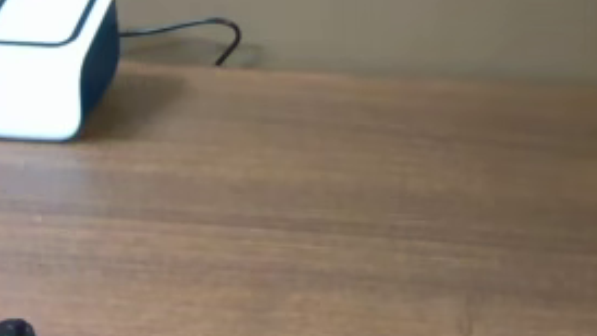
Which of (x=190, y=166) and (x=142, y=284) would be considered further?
(x=190, y=166)

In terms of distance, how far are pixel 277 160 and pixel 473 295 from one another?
176 millimetres

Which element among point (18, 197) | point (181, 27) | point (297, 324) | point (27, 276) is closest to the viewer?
point (297, 324)

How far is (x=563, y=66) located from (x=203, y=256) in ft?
1.230

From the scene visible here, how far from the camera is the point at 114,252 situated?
16.39 inches

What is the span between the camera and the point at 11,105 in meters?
0.508

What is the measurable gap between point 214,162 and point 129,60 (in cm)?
20.3

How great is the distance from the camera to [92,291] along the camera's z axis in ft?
1.274

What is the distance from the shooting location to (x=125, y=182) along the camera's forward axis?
0.477 meters

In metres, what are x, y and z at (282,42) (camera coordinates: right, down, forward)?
(-0.013, -0.111, 0.624)

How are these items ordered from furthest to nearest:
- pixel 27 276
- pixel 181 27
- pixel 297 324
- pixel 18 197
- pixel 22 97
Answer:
1. pixel 181 27
2. pixel 22 97
3. pixel 18 197
4. pixel 27 276
5. pixel 297 324

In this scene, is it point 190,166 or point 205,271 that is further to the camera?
point 190,166

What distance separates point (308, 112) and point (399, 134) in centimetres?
7.6

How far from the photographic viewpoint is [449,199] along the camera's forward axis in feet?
1.499

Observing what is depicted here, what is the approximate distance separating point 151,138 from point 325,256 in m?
0.182

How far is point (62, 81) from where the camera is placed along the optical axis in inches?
19.55

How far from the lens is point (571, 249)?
1.349ft

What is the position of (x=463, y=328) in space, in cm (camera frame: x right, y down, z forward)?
(8.4, 8.1, 36.0)

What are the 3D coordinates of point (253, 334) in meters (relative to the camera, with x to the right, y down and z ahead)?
(-0.020, 0.080, 0.360)

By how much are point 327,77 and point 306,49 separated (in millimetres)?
34

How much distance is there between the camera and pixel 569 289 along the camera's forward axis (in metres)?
0.382

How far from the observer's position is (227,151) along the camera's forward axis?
0.510 metres

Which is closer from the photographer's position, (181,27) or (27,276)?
(27,276)
